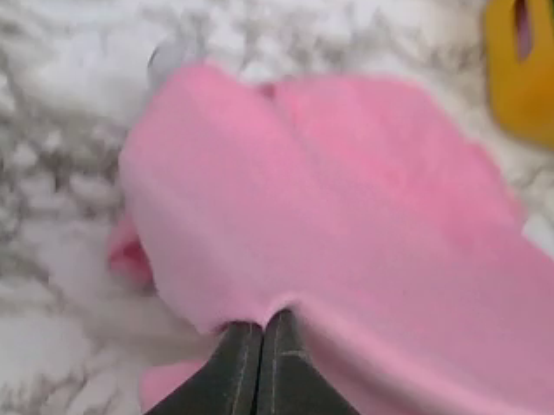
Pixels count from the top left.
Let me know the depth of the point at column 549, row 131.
Depth: 28.3 in.

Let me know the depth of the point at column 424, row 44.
Depth: 29.1 in.

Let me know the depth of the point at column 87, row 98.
Depth: 21.6 in.

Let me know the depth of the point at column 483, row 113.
Depth: 29.4 in.

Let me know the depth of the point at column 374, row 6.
Depth: 28.5 in.

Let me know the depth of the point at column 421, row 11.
Depth: 29.6 in.

